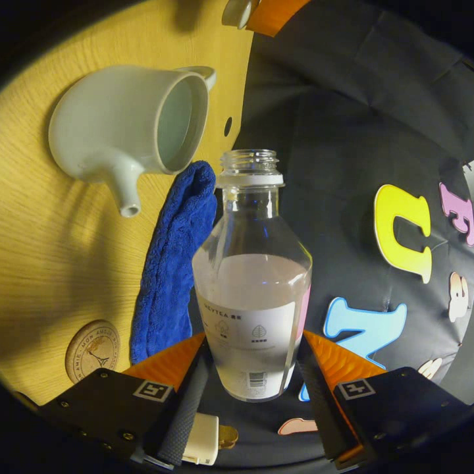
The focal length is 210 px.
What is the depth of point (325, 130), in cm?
64.9
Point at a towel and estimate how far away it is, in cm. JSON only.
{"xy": [162, 328], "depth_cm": 26.5}
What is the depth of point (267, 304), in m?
0.075
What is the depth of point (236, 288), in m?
0.077
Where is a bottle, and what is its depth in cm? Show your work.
Position in the image: (253, 261)
Opposite edges: (193, 275), (311, 275)
Span in pixels = 311 - 193 = 118 px
True span ≈ 4.9 cm
Depth = focal length * true span / span in pixels = 210 * 4.9 / 118 = 8.7 cm
